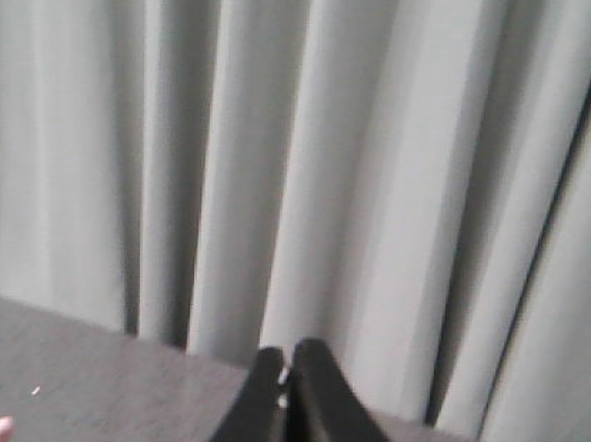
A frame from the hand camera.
how far the point at <241, 321> from the point at <267, 54>
Give it in mm. Format: JSON
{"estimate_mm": 300}

how far the point at <180, 29> from the point at <548, 137>
Give it in mm. Format: JSON
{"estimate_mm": 372}

how far the point at <13, 4> from the point at <7, 201>
Give it in mm. Format: JSON
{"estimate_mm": 231}

Find the distance between the point at <480, 160> and the camera. Give it in mm. Format: JSON
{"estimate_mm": 653}

distance camera the point at <7, 201>
Give it in mm. Format: JSON
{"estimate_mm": 846}

is the point at <548, 137> behind the point at <180, 29> depth-wise
Format: JSON
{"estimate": false}

